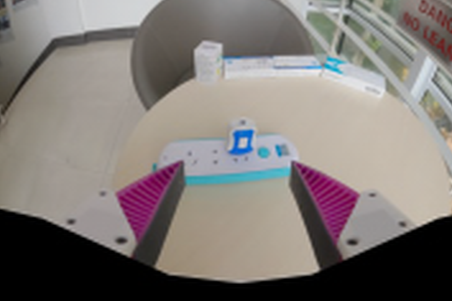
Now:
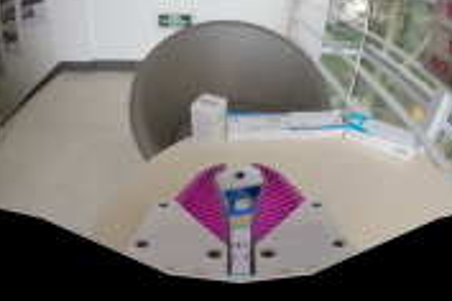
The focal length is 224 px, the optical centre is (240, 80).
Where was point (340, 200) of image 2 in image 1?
[318, 123]
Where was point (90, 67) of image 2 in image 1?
[83, 39]
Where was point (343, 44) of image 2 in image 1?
[329, 3]
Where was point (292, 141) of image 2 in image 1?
[277, 78]
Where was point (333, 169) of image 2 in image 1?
[311, 100]
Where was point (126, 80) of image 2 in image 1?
[120, 47]
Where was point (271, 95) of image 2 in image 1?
[260, 49]
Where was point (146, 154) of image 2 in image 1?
[148, 105]
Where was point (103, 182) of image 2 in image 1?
[106, 146]
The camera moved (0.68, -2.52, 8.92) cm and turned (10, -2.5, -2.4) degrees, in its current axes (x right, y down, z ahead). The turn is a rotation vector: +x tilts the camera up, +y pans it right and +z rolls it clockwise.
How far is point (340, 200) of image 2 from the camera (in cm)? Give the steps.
Match in image 1: (318, 123)
Lens distortion: too large to triangulate
Depth by eye ≈ 26.0 cm
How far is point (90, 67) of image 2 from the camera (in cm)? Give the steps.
Match in image 1: (83, 39)
Lens distortion: too large to triangulate
Depth by eye ≈ 227.5 cm
